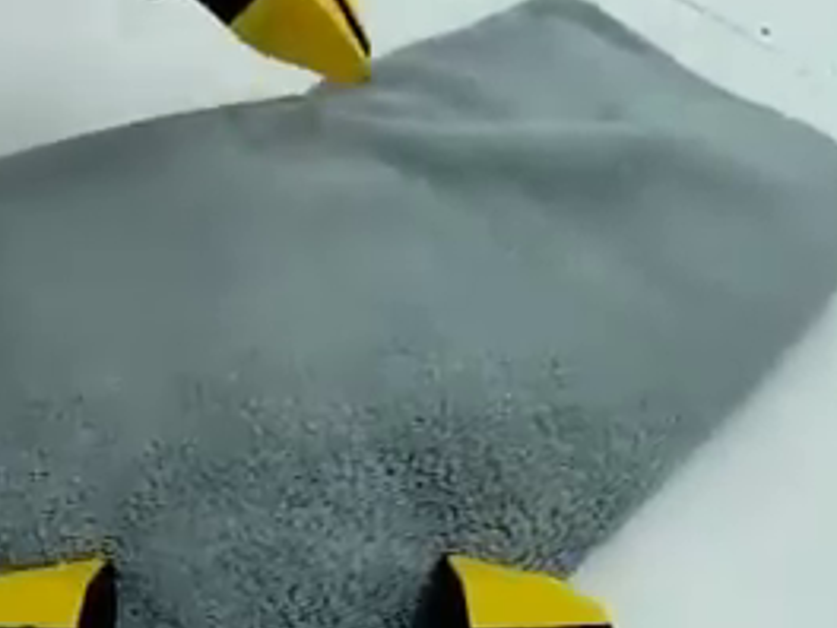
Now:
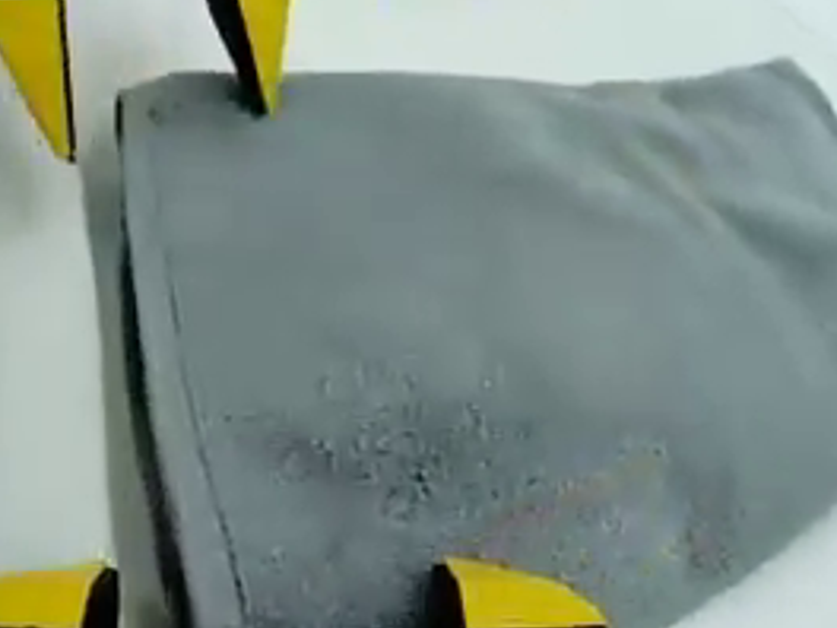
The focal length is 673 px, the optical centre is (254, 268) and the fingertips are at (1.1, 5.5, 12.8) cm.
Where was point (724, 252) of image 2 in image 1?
[508, 195]
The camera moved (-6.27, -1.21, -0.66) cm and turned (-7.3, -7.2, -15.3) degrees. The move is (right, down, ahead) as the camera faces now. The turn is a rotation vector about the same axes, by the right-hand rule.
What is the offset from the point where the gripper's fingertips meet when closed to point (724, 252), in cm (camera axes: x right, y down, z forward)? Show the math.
In image 1: (508, 195)
Lens distortion: too large to triangulate
Depth ≈ 18.3 cm
Right of the camera ≈ 15.6 cm
Down from the camera ≈ -0.5 cm
From the fingertips = (right, down, depth) - fingertips = (15.6, -0.5, 18.3) - (1.1, 5.5, 12.8) = (14.5, -6.0, 5.5) cm
Would closing now pinch that exact spot? no
